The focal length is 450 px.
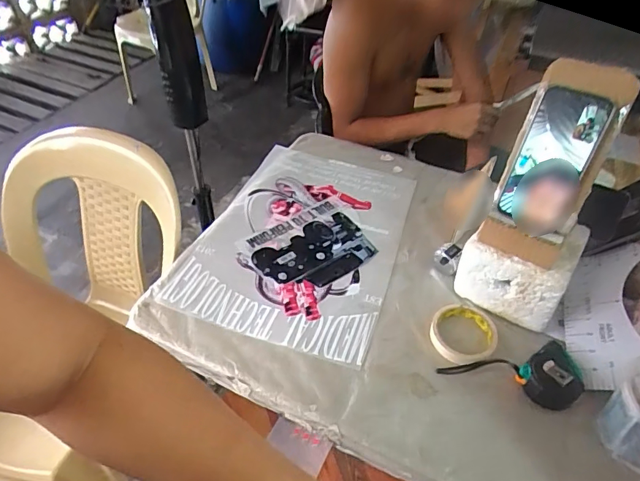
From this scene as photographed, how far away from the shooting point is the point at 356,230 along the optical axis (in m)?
0.83

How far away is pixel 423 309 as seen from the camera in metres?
0.70

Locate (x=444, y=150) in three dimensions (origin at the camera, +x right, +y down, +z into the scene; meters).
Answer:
(0.306, -0.221, 1.109)

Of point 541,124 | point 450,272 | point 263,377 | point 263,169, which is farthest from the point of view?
point 263,169

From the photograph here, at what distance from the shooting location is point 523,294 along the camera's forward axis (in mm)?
640

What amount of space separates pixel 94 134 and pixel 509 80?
5.215 ft

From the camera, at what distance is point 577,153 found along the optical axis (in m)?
0.54

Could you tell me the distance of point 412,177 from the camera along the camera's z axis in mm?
938

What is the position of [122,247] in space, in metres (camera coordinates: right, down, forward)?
(-0.433, 0.015, 0.992)

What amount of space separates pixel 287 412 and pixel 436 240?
1.239 ft

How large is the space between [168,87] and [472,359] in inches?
32.76

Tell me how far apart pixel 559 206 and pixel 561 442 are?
0.960ft

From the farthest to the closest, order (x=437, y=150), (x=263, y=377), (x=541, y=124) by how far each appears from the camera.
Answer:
(x=437, y=150), (x=263, y=377), (x=541, y=124)

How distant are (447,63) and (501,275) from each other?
1.93m

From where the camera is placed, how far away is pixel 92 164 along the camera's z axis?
36.59 inches

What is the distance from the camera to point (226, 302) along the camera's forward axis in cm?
69.9

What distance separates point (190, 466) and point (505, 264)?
19.11 inches

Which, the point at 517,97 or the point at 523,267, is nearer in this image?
the point at 523,267

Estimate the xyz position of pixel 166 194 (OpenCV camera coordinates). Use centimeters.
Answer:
(-30.3, -9.1, 89.2)

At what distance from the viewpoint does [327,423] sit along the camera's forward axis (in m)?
0.57

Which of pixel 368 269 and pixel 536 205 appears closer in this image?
pixel 536 205

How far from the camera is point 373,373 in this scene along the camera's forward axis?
2.036 feet
